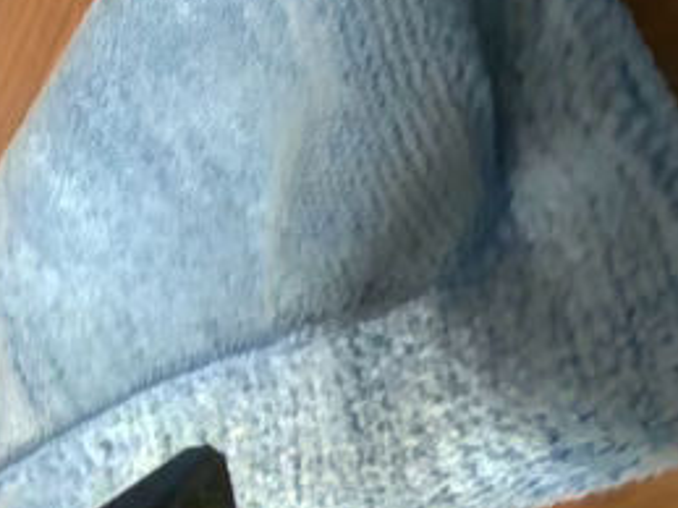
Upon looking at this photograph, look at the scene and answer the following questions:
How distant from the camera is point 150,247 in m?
0.173

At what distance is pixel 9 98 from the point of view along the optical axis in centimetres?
25.5

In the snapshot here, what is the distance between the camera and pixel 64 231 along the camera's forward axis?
0.191m

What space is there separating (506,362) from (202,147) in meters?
0.069

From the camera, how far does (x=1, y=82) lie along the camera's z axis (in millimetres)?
259

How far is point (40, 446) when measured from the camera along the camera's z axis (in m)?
0.231

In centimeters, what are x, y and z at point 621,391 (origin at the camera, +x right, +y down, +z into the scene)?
(3.3, 1.6, 9.6)

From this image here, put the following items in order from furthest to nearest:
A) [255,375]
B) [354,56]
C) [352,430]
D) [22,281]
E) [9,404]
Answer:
[9,404]
[22,281]
[255,375]
[352,430]
[354,56]

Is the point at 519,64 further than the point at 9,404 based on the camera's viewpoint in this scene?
No

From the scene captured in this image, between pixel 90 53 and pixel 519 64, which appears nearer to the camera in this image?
pixel 519 64

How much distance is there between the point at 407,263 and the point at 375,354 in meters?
0.019

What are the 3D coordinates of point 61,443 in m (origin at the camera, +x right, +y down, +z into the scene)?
(-0.065, 0.045, 0.223)

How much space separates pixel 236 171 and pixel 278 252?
0.063ft

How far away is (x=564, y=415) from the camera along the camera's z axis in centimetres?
10.2

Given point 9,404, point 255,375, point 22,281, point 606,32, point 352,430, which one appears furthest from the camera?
point 9,404

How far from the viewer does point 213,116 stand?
146mm

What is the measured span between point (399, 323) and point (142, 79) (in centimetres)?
6.6

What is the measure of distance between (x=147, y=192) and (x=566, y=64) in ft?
0.307

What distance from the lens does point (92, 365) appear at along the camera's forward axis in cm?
20.2

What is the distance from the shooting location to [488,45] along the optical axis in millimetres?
104

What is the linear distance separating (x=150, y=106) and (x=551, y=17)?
0.270ft

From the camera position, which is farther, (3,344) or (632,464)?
(3,344)

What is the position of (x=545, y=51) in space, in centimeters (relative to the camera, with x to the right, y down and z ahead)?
(2.5, -2.4, 9.9)
